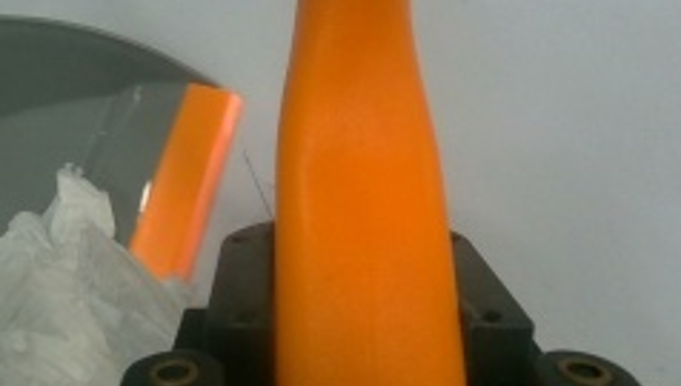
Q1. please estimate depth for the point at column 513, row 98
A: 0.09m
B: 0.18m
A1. B

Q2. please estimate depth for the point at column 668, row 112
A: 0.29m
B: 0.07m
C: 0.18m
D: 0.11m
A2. C

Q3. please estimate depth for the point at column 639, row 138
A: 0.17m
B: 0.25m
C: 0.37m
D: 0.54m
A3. A

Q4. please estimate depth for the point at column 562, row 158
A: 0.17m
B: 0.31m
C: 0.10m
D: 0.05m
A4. A

